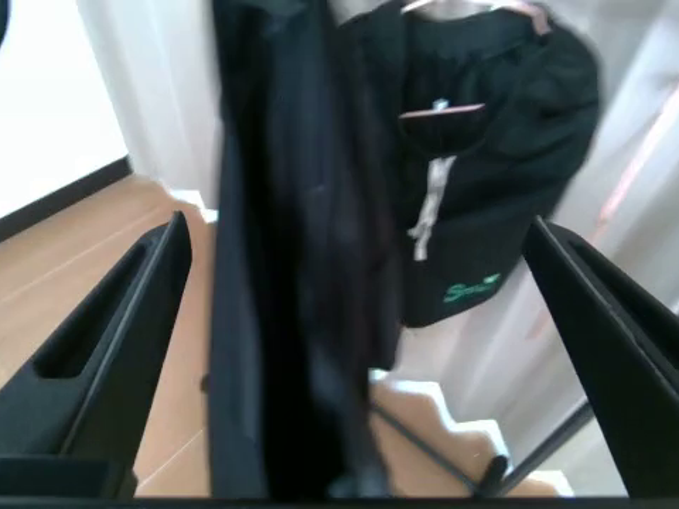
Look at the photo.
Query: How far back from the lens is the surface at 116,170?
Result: 189 centimetres or so.
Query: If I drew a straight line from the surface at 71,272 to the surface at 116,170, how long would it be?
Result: Approximately 52 centimetres.
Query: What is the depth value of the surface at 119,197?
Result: That's 187 centimetres.
